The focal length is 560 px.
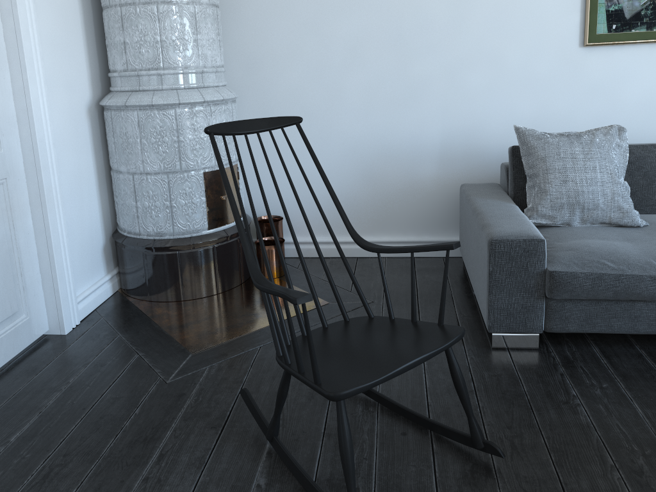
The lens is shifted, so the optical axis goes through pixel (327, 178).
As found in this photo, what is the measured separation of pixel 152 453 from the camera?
70.2 inches

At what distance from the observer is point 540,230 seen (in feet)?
8.65

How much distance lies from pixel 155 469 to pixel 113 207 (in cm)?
174

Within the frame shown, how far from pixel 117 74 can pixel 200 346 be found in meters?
1.40

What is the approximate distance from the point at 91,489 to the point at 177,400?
45 centimetres

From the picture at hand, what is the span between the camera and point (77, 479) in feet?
5.53

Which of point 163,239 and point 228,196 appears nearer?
point 228,196

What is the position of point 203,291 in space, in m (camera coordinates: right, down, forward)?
(-0.66, 0.60, 2.97)

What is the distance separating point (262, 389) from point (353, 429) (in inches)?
16.4

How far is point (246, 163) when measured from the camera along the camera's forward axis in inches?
137

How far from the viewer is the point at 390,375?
4.77 feet

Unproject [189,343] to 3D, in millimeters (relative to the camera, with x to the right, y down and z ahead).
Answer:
(-608, 726, 2484)

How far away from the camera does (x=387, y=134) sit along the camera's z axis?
3.34m

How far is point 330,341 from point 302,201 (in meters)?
1.79

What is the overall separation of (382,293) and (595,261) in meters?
1.09

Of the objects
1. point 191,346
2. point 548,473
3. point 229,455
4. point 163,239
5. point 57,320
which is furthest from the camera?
point 163,239

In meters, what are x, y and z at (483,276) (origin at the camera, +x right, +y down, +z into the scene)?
(0.65, 0.41, 2.35)

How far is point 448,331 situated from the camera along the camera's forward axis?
1673 mm

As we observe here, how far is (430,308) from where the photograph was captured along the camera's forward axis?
274 centimetres

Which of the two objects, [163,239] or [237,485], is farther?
[163,239]

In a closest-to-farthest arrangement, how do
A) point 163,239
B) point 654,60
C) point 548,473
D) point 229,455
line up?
point 548,473
point 229,455
point 163,239
point 654,60

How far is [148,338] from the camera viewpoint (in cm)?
255
